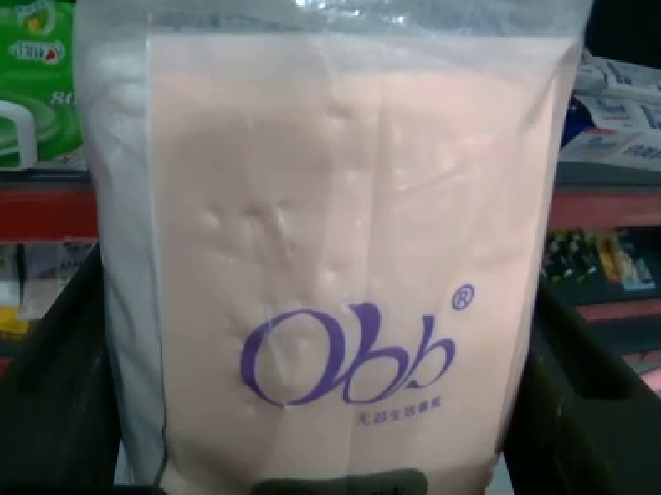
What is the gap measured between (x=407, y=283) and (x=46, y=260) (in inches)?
26.83

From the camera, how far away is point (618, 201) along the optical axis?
58.2cm

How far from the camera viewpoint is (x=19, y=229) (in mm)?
342

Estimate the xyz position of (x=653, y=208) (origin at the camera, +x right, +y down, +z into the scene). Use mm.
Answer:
(325, -40, 615)

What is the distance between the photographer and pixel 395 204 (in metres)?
0.075

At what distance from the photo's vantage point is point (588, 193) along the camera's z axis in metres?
0.558

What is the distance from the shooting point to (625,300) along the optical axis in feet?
3.637

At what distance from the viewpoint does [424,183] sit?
7.5cm

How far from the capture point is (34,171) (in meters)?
0.334

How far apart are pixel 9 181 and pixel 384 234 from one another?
1.068 ft

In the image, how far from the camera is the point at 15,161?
1.010ft

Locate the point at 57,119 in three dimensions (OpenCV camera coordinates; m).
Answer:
(-0.149, -0.070, 0.285)

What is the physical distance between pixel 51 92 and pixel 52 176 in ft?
0.280

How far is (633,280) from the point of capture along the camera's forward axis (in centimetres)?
113.5

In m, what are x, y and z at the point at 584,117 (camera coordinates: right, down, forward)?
(0.214, -0.111, 0.508)
